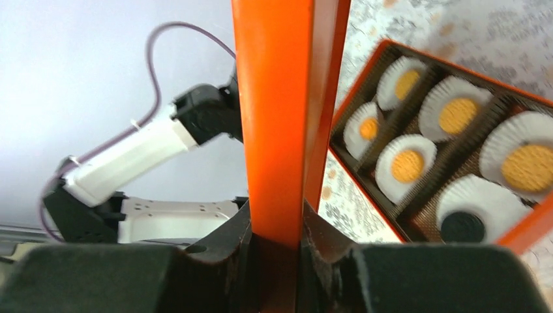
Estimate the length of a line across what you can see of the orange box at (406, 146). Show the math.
True size ~ 20.8 cm
Edges: (365, 195), (470, 70)
Size in pixels = sqrt((470 - 365)**2 + (195 - 70)**2) = 163 px
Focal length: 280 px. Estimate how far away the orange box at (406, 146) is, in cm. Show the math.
Distance from the camera = focal length * true size / size in pixels = 280 * 20.8 / 163 = 35.7 cm
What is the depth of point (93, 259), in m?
0.033
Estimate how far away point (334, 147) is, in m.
0.537
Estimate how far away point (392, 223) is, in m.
0.362
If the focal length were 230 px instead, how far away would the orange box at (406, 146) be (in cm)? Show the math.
Distance from the camera = focal length * true size / size in pixels = 230 * 20.8 / 163 = 29.3 cm
